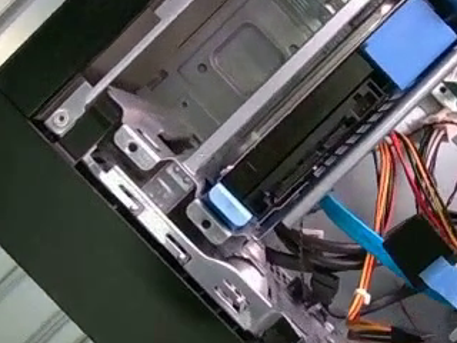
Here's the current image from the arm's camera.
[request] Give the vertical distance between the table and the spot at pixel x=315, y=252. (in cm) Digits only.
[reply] 6.5
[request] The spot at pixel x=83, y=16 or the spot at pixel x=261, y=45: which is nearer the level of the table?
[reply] spot at pixel x=261, y=45
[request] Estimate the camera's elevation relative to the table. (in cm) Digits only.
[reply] 34.7
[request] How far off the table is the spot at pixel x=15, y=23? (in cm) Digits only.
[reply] 0.0
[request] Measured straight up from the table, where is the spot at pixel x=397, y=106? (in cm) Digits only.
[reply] 14.4
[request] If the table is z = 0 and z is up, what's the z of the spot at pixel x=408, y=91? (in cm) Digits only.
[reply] 14.3
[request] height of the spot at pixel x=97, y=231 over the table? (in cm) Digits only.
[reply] 17.1
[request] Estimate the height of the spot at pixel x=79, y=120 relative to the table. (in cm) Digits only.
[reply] 16.7
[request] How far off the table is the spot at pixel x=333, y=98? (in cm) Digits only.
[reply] 15.0
